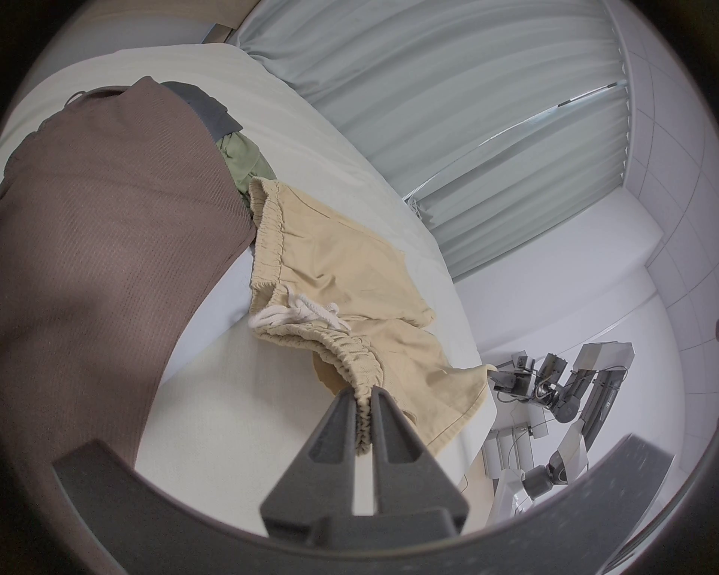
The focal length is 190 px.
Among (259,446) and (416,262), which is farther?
(416,262)

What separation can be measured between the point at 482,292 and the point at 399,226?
68.23 inches

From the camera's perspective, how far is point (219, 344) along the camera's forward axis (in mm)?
131

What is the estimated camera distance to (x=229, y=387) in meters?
0.122

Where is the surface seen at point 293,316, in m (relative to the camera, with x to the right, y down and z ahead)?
(-0.049, 0.022, 0.140)

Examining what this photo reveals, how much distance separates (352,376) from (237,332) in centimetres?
11.7

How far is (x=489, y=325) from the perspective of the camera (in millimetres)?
1892

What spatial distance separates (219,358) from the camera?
0.126 meters

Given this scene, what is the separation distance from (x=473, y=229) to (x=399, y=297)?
5.352ft

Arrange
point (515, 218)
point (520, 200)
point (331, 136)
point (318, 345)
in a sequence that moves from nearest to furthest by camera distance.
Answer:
point (318, 345) → point (331, 136) → point (520, 200) → point (515, 218)

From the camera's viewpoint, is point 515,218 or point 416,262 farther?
point 515,218

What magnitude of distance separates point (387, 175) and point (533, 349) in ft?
7.695

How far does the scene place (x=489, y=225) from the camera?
1.525 m

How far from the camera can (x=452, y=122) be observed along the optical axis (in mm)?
848

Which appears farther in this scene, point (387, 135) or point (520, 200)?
point (520, 200)

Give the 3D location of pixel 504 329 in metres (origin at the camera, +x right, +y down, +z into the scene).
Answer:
(1.604, 0.465, 1.802)

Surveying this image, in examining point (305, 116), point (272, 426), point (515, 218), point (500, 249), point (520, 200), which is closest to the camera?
point (272, 426)

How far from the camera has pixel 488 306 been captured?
1.913m

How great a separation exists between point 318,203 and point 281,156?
135mm

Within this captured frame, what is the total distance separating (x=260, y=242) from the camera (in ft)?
0.566

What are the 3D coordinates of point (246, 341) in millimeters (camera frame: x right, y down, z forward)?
(-97, 46, 149)

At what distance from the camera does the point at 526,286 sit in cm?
168.4

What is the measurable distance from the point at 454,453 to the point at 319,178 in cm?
70.1
